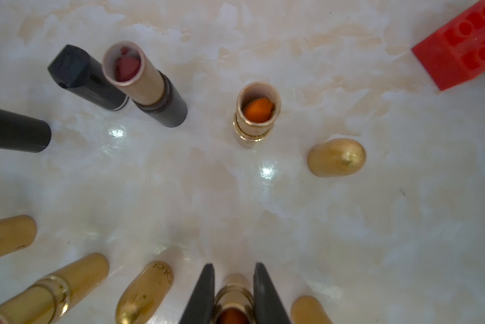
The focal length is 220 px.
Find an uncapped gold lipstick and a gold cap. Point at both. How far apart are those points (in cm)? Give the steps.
Uncapped gold lipstick: at (232, 321), depth ≈ 7.3 cm
Gold cap: at (336, 157), depth ≈ 10.6 cm
Offset across the image ≈ 7.0 cm
Depth offset = 10.6 - 7.3 = 3.3 cm
Straight-line distance = sqrt(offset across the image^2 + depth offset^2) = sqrt(7.0^2 + 3.3^2) = 7.7 cm
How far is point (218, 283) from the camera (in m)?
0.133
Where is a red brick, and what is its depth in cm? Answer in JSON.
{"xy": [466, 44], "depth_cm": 12.6}
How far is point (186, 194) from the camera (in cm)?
13.9
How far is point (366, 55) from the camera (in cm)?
14.6
